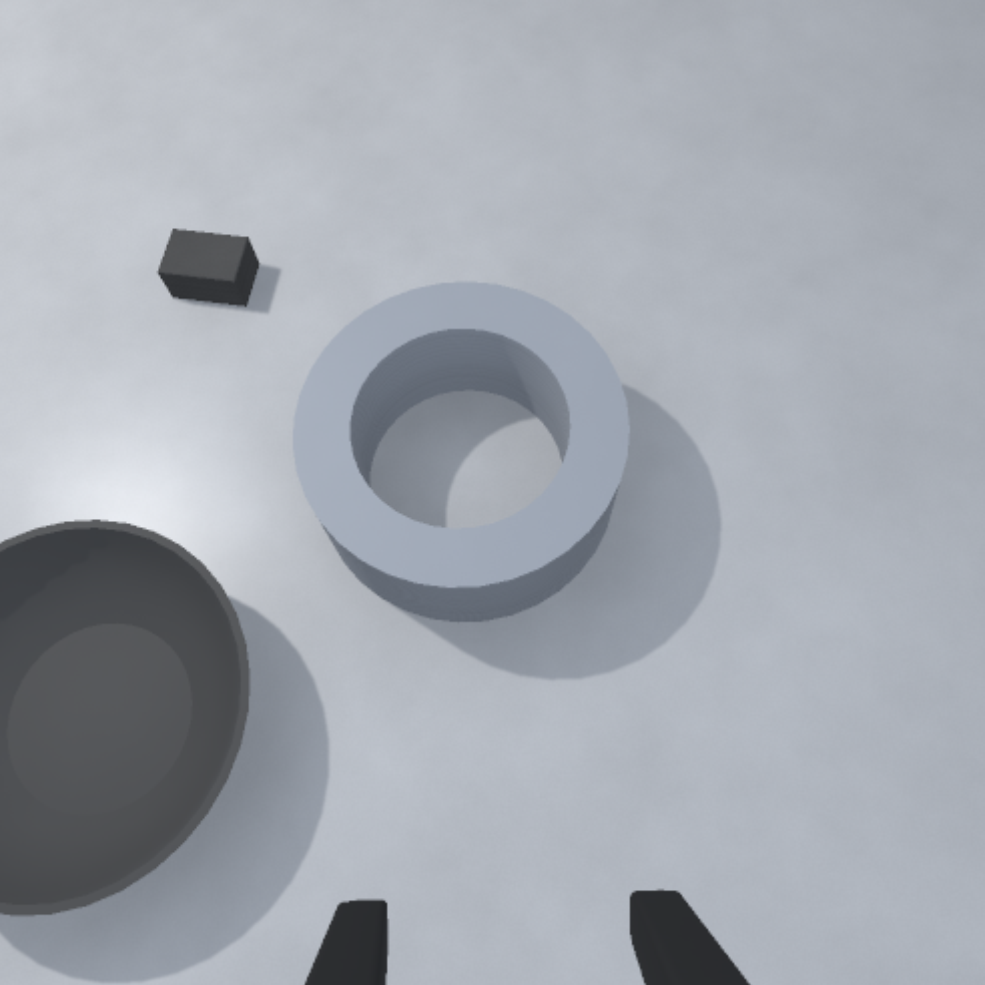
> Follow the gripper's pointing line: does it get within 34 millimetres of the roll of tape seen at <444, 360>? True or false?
false
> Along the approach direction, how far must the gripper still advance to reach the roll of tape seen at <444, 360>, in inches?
About 9.3 inches.
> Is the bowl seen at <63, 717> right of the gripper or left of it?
From what I can see, left.
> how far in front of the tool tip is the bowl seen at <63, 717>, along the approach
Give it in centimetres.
20.1 centimetres.
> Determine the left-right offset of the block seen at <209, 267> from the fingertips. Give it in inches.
Close to 4.0 inches to the left.
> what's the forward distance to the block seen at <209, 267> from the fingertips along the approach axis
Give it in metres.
Roughly 0.276 metres.
